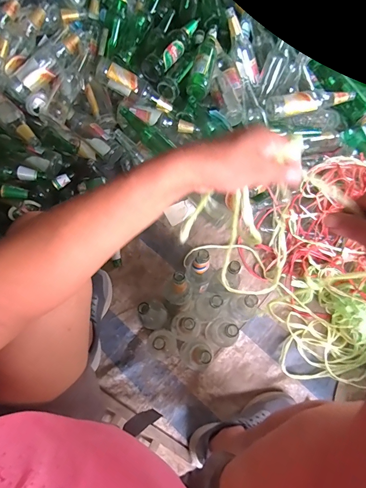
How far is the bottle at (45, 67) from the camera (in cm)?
87.3
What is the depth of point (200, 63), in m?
0.904
